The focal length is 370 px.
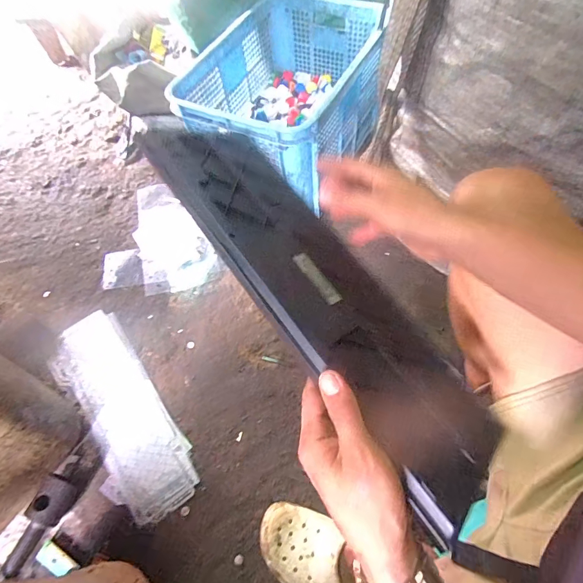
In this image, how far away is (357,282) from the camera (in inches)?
15.22

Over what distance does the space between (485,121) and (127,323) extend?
2.587ft

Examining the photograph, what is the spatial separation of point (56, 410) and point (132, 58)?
1.073m

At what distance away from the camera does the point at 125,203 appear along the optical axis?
101.7 cm

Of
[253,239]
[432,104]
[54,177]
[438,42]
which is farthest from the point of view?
[54,177]

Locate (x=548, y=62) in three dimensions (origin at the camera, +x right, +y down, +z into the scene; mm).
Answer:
(283, -252, 404)

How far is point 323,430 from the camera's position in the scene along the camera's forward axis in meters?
0.287

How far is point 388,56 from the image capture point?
582 millimetres

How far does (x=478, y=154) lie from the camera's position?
0.552m

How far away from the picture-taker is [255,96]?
3.428 feet

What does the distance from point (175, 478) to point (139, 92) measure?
979 millimetres

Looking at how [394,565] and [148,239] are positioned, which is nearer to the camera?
[394,565]

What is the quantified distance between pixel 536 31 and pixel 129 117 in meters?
1.071

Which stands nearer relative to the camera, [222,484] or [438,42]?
[438,42]

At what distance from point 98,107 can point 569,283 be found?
4.567ft

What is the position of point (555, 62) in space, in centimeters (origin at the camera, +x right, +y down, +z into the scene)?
(28.6, -24.8, 39.8)

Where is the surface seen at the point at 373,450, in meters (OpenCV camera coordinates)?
(0.058, 0.112, 0.258)

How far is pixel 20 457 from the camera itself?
0.575 metres

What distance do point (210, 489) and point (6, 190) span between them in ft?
3.277

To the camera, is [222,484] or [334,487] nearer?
[334,487]

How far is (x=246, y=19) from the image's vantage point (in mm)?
890

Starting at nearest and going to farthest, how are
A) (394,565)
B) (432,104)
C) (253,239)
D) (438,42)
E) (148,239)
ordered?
(394,565) < (253,239) < (438,42) < (432,104) < (148,239)

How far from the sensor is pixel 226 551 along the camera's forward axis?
0.632 meters
